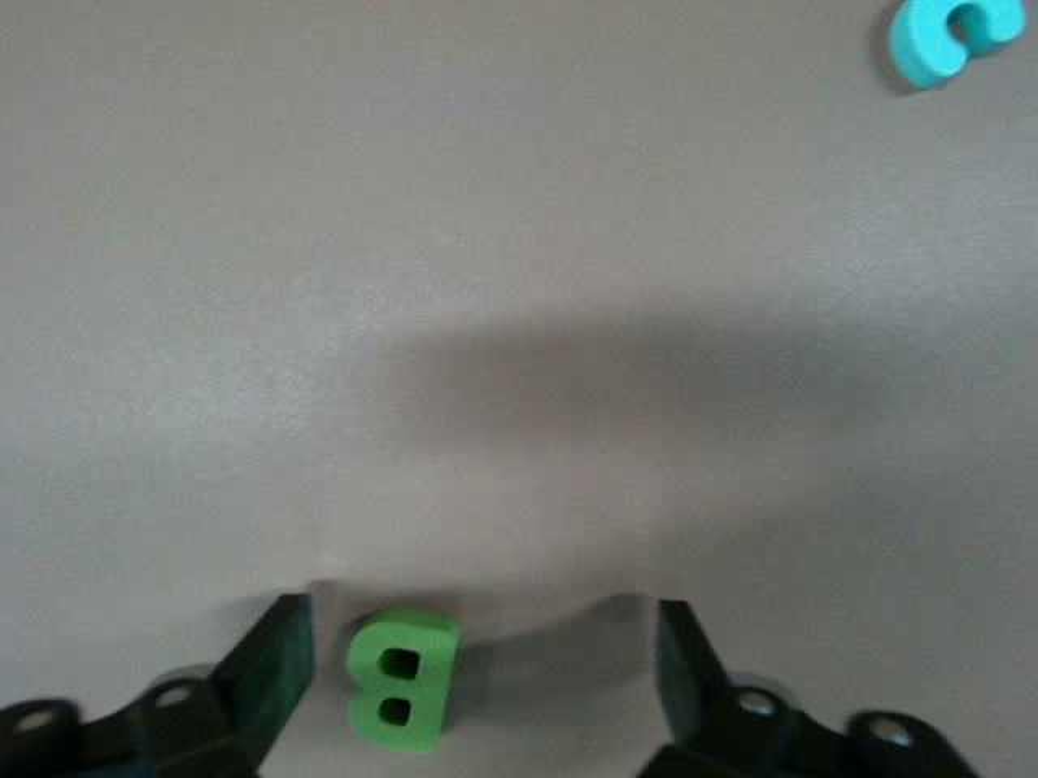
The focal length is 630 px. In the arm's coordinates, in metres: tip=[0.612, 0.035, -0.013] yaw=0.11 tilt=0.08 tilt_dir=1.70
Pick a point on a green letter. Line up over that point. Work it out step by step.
Green letter: at (401, 652)
Where the gripper would land: (484, 633)
Offset right in the picture: about -0.019 m
Offset up in the picture: about 0.000 m
Picture right, in the arm's axes = (cos(yaw), sin(yaw)) = (cos(0.11), sin(0.11)) = (0.994, 0.110)
Picture up, in the arm's axes = (-sin(yaw), cos(yaw)) = (-0.110, 0.994)
Move = offset right * picture right + offset up * picture up = -0.019 * (0.994, 0.110) + 0.000 * (-0.110, 0.994) = (-0.019, -0.002) m
Target = tip + move = (0.612, 0.035) + (-0.019, -0.002) = (0.593, 0.033) m
Length of the move = sqrt((-0.019)^2 + (-0.002)^2) = 0.019 m
Lined up before the move (within 0.02 m)? 0.019 < 0.02, so yes
